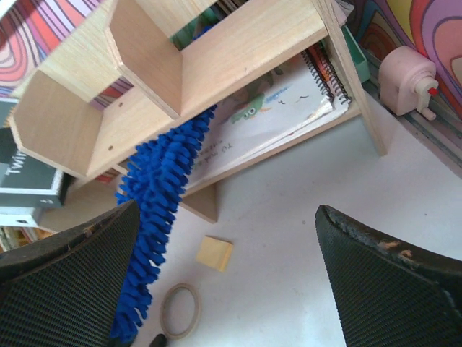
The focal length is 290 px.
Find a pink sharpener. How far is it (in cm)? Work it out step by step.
Pixel: (407, 76)
Endpoints: (405, 114), (411, 49)
Apparent size = √((411 − 405)² + (114 − 49)²) = 65 px
Physical size ≈ 9.7 cm
Distance from the camera = focal length × physical size ÷ apparent size = 290 × 9.7 ÷ 65 = 43.3 cm
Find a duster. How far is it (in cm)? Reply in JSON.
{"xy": [159, 188], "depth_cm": 32.6}
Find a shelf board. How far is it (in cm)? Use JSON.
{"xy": [238, 51], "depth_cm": 33.4}
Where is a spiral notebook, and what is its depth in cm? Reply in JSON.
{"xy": [273, 116], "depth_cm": 40.8}
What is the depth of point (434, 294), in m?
0.064
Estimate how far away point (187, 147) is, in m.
0.352
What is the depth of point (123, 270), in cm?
12.7
